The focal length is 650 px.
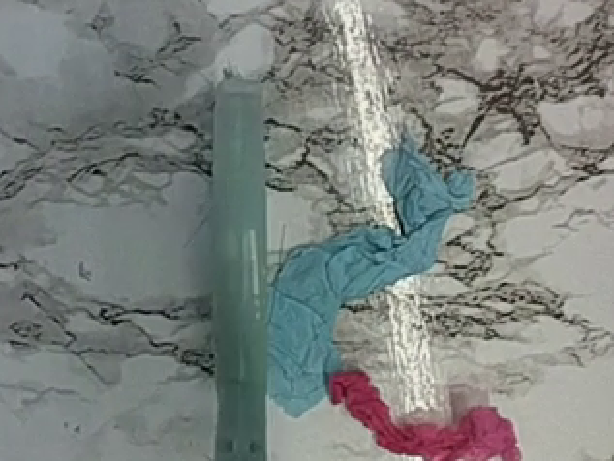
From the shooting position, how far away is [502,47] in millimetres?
254

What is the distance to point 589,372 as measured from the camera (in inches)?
10.11

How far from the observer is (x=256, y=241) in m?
0.246

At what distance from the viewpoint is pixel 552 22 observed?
0.255 metres

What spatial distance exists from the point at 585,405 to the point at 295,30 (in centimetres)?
19.7

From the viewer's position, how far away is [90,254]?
0.247 metres

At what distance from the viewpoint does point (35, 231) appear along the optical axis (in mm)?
246

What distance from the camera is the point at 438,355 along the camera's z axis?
0.254m

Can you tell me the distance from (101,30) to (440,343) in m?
0.185

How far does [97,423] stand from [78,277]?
6.0cm

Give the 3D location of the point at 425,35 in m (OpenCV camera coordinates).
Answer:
(0.048, -0.077, 0.252)

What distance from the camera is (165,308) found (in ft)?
0.816

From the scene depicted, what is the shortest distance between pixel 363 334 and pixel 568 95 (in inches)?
5.10

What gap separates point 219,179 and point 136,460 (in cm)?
11.9

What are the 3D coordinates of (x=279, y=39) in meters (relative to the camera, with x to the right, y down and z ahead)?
(-0.010, -0.075, 0.249)

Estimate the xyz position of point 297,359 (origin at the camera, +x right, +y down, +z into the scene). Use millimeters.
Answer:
(-3, 49, 248)

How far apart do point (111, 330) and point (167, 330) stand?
0.89 inches

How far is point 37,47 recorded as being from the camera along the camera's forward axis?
24.5 centimetres
